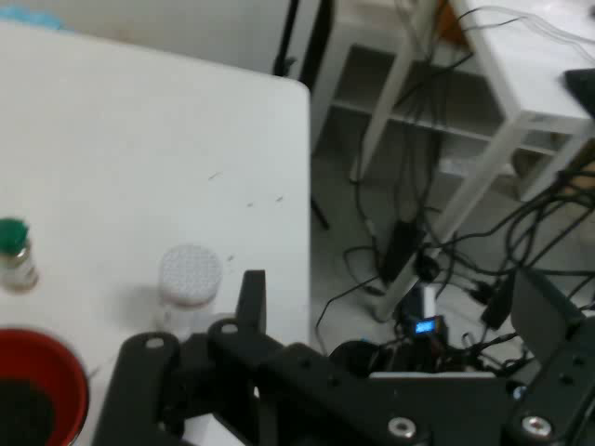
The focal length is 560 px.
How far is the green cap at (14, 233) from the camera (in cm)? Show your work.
True size ≈ 3.8 cm
Endpoints: (14, 218), (14, 255)
Size in the image = 255 - 218 = 37 px
Distance = focal length * true size / size in the image = 560 * 3.8 / 37 = 57.5 cm
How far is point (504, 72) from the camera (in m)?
0.901
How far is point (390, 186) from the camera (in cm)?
173.7
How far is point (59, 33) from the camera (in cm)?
91.7
